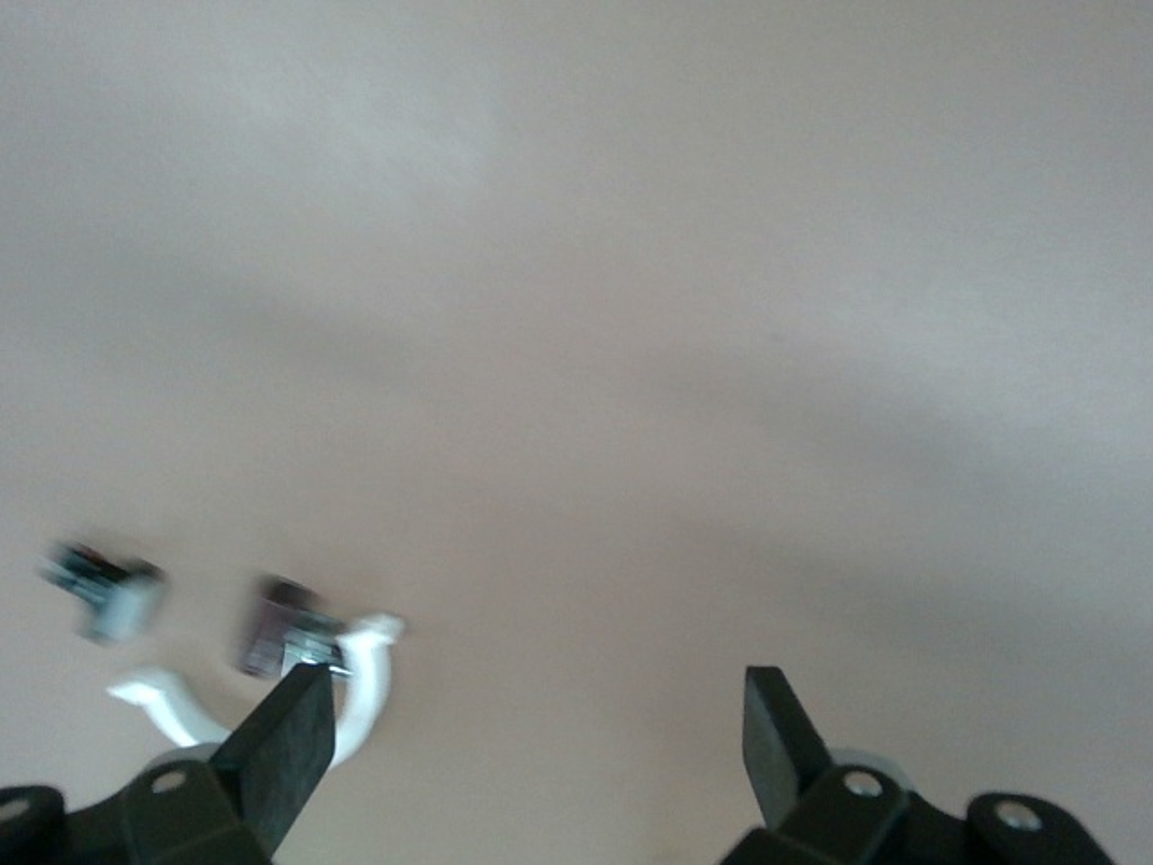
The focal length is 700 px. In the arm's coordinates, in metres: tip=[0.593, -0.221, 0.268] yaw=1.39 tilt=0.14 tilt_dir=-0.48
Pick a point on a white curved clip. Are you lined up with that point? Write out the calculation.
White curved clip: at (154, 689)
Going straight down, the gripper lands at: (583, 442)
Error right in the picture ≈ -0.300 m
Error up in the picture ≈ -0.171 m
Picture right, in the arm's axes = (cos(yaw), sin(yaw)) = (cos(1.39), sin(1.39)) = (0.180, 0.984)
Picture up, in the arm's axes = (-sin(yaw), cos(yaw)) = (-0.984, 0.180)
Move = error right × picture right + error up × picture up = -0.300 × (0.180, 0.984) + (-0.171) × (-0.984, 0.180) = (0.114, -0.326) m
Goal = tip + move = (0.593, -0.221) + (0.114, -0.326) = (0.707, -0.547) m
Length of the move = √(0.114² + (-0.326)²) = 0.345 m
Lined up (within 0.02 m)? 0.345 ≥ 0.02, so no
